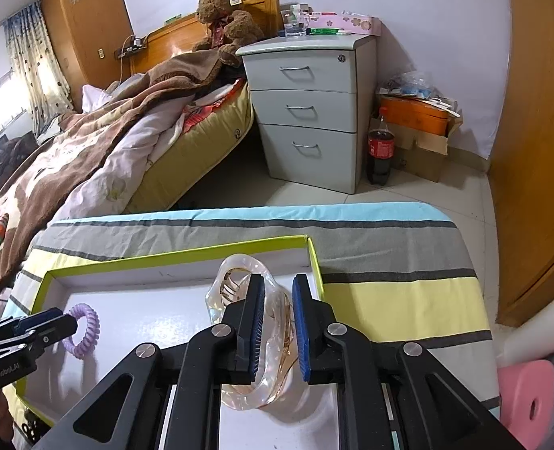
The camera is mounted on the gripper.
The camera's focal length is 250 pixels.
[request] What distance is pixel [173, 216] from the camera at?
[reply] 24.1 centimeters
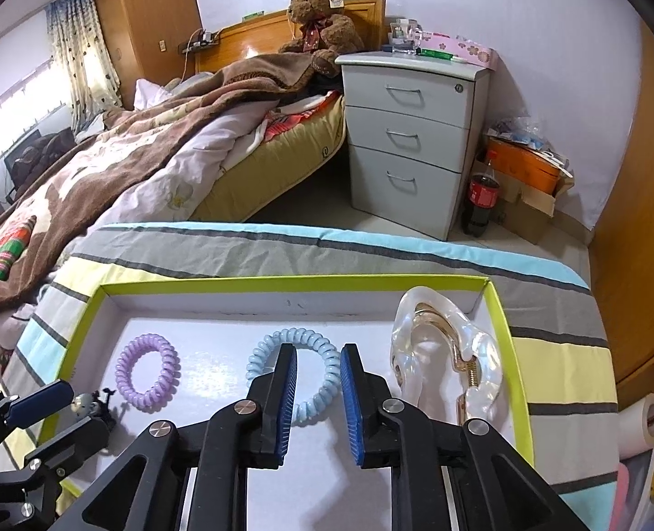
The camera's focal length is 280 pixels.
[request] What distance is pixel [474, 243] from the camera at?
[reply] 88.9 centimeters
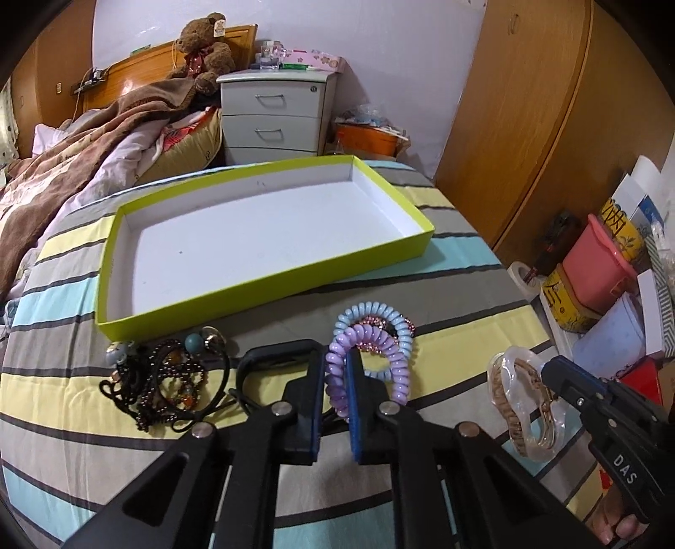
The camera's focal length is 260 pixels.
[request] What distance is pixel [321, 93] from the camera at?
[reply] 69.0 centimeters
